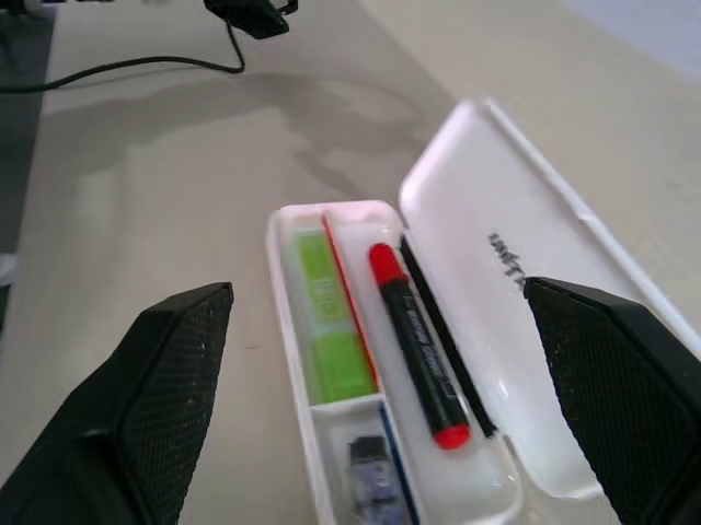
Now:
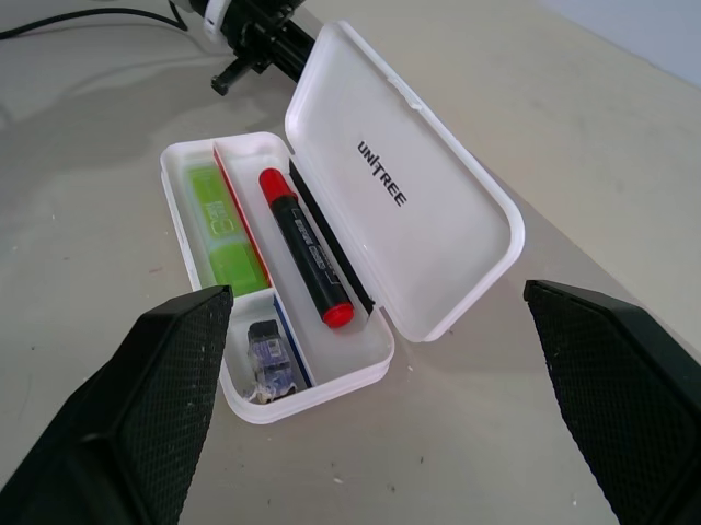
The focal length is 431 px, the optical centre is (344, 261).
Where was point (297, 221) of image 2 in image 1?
[409, 312]
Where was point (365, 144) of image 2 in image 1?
[499, 238]
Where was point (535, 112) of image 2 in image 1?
[673, 196]
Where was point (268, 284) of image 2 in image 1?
[376, 389]
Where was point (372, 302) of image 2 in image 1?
[494, 427]
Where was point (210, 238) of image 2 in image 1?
[315, 322]
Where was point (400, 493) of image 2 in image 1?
out of view
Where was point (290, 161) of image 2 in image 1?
[403, 237]
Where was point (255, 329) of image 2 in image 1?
[360, 447]
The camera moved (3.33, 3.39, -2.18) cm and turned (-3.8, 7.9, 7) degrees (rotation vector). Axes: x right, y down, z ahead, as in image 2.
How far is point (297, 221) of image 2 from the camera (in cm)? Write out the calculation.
Same point in image 1: (409, 312)
Lens distortion: small
Without the rotation = (409, 312) rotated by (3.8, -7.9, -7) degrees = (353, 278)
Parallax in y = 278 − 221 = 57 px
Pixels from centre = 278 − 261 = 17 px
Depth = (focal length × move down − pixels from centre × move ahead) / parallax = (431 × 3.39 − 17 × (-2.18)) / 57 = (1461.09 − (-37.06)) / 57 = 1498.15 / 57 = 26.3 cm
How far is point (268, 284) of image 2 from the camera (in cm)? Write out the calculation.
Same point in image 1: (376, 389)
Lens distortion: small
Without the rotation = (376, 389) rotated by (3.8, -7.9, -7) degrees = (330, 357)
Parallax in y = 357 − 284 = 73 px
Pixels from centre = 357 − 261 = 96 px
Depth = (focal length × move down − pixels from centre × move ahead) / parallax = (431 × 3.39 − 96 × (-2.18)) / 73 = (1461.09 − (-209.28)) / 73 = 1670.37 / 73 = 22.9 cm
